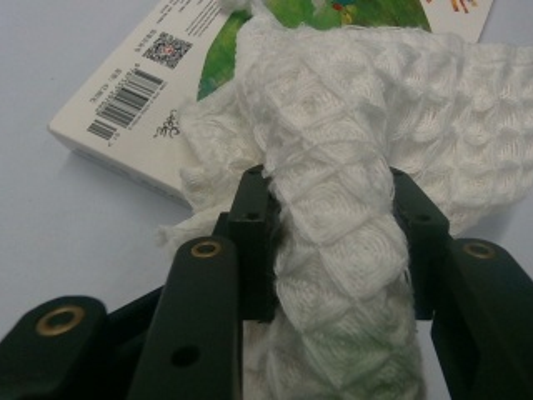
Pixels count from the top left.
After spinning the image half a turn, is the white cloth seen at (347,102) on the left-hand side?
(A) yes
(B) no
(A) yes
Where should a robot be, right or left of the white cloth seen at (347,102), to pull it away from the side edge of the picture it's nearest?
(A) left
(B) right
(A) left
